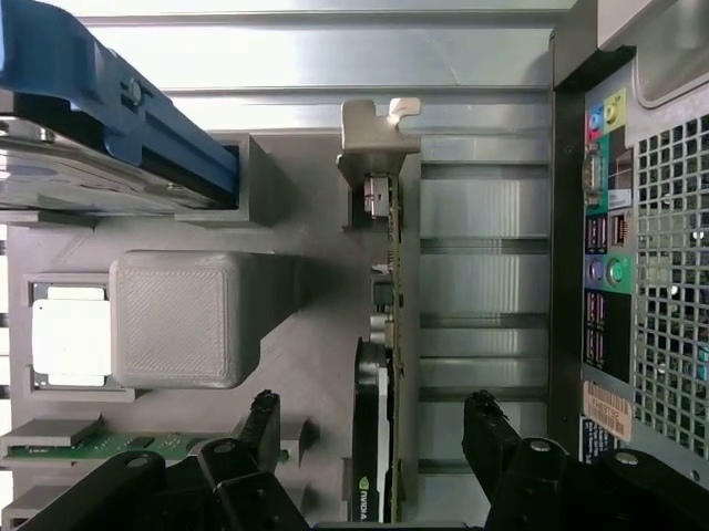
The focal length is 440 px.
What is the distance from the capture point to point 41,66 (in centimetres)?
7.3

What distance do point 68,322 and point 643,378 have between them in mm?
259

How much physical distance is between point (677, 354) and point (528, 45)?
0.548ft

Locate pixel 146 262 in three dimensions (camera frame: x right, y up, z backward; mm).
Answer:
(-42, 2, -88)

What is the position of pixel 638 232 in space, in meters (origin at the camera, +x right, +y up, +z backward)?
(0.113, 0.015, -0.171)

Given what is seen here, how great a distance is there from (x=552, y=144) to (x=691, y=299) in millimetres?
101

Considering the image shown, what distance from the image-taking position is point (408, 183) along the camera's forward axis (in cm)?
22.5

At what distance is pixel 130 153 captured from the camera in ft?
0.35

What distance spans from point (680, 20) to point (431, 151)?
0.11 metres

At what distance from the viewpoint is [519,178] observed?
0.23 metres

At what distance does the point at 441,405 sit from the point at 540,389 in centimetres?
5.3

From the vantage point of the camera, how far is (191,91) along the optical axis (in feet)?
0.76

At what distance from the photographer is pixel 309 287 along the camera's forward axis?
0.745ft

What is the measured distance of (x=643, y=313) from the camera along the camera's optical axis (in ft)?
0.56

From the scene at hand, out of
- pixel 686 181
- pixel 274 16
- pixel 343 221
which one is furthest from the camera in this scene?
pixel 274 16

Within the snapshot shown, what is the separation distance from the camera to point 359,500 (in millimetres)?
156

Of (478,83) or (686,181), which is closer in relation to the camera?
(686,181)

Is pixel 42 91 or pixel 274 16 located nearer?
pixel 42 91

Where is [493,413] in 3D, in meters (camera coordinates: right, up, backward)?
(0.042, -0.043, -0.130)

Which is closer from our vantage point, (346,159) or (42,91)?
(42,91)

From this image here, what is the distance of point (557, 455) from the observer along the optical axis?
9.6 cm

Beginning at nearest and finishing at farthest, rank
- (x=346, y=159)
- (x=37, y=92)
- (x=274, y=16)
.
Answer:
(x=37, y=92), (x=346, y=159), (x=274, y=16)

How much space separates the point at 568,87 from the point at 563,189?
0.05 metres
